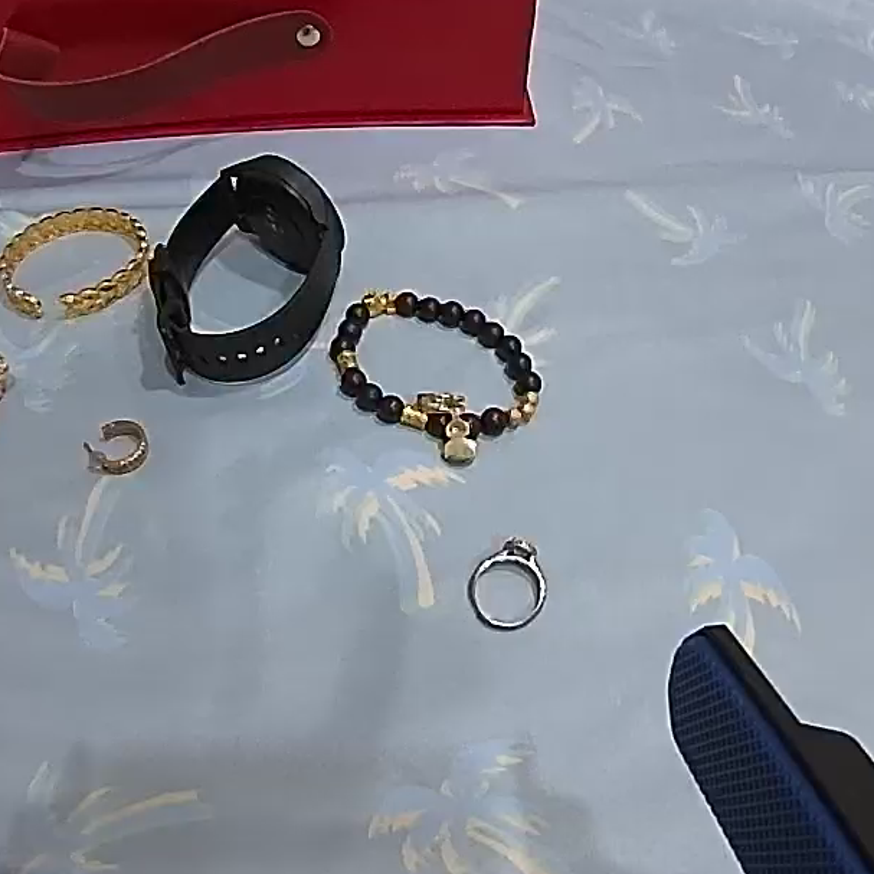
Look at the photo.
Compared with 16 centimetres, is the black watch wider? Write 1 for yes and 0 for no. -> 0
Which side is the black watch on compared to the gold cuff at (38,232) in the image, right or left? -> right
